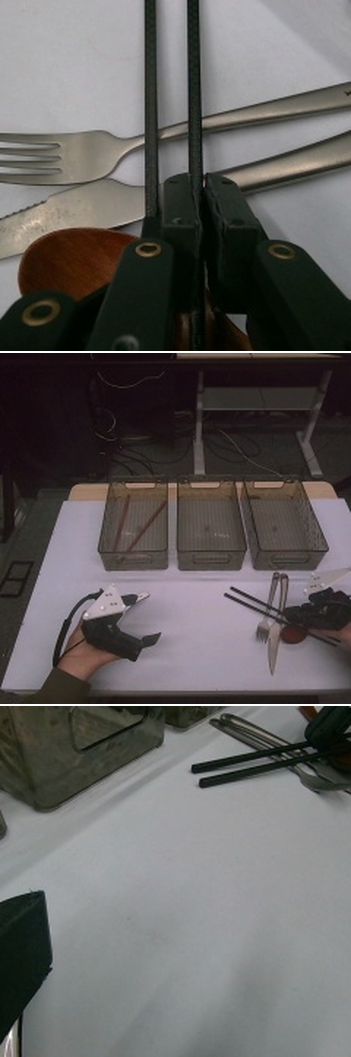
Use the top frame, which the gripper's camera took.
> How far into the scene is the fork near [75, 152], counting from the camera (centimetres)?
about 13.1 cm
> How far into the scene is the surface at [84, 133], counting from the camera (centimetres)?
about 13.4 cm
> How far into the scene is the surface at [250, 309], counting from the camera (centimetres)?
about 7.3 cm
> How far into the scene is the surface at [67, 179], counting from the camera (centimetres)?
about 12.7 cm
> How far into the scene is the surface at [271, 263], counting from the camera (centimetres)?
about 6.5 cm
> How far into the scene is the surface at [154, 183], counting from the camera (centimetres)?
about 11.0 cm
